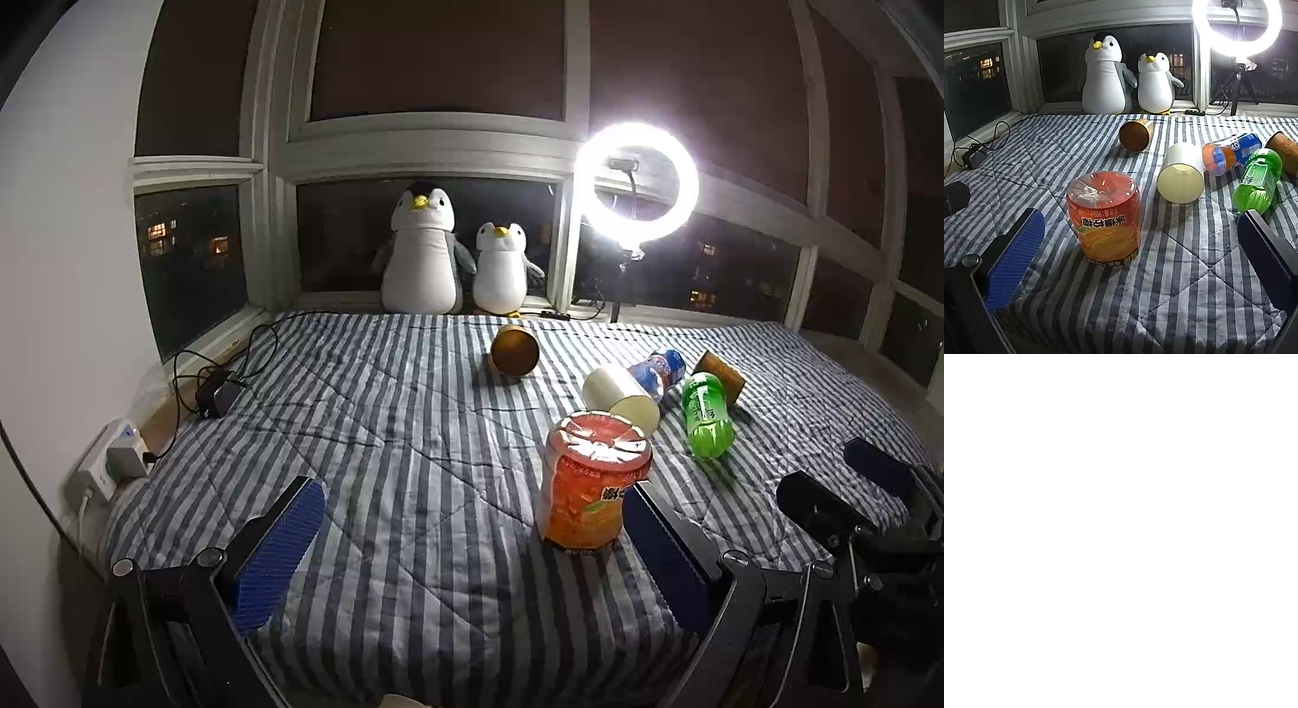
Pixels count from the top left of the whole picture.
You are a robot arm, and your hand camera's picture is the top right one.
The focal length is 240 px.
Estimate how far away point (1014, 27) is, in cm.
82.6
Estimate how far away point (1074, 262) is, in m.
0.280
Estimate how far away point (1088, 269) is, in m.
0.269
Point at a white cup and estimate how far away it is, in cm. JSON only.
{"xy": [1180, 178], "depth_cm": 36.7}
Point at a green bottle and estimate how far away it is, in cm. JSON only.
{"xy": [1257, 180], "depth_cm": 32.4}
